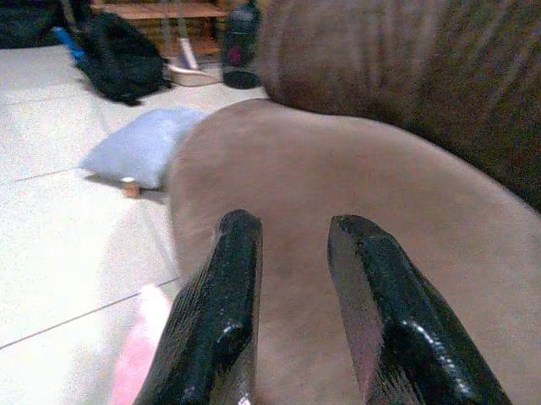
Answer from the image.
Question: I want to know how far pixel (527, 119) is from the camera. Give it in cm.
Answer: 49.5

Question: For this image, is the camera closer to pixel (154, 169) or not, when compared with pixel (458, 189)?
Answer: no

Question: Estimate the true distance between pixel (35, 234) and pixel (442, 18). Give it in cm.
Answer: 100.1

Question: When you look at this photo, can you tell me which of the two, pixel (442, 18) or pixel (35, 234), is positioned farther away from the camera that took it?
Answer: pixel (35, 234)

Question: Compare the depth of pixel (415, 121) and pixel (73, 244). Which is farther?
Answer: pixel (73, 244)

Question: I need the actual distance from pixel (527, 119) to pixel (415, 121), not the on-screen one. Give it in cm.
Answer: 18.0

